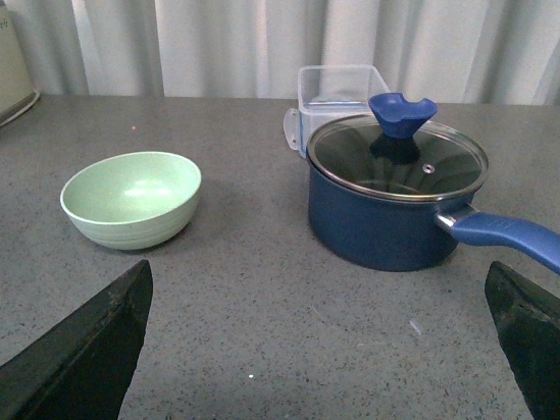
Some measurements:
Distance from the jaw tips to the green bowl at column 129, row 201 along the approach axis? Tell me briefly.
Roughly 30.1 centimetres ahead of the tips.
how far is the green bowl off the gripper centerline, left or right? Tell me briefly.
17.4 centimetres to the left, more or less.
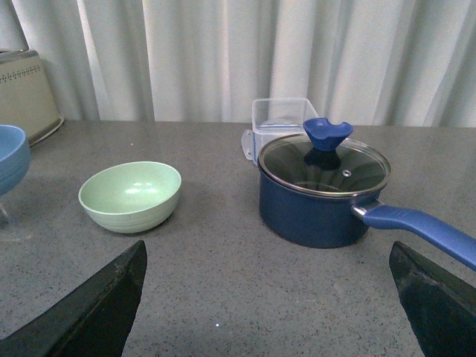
Distance from the jaw tips to the blue bowl at column 15, row 158 along the approach axis? Tell me briefly.
Roughly 24.1 centimetres ahead of the tips.
how far is the blue bowl at column 15, row 158 off the gripper centerline, left or right? Tell me briefly.
27.5 centimetres to the left, more or less.
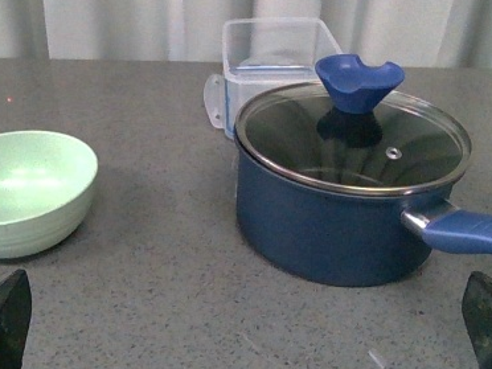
Distance from the jaw tips to the green bowl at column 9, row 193 along the approach axis? Tell me briefly.
Roughly 30.2 centimetres ahead of the tips.
how far is the green bowl off the gripper centerline, left or right? Tell me briefly.
16.7 centimetres to the left, more or less.
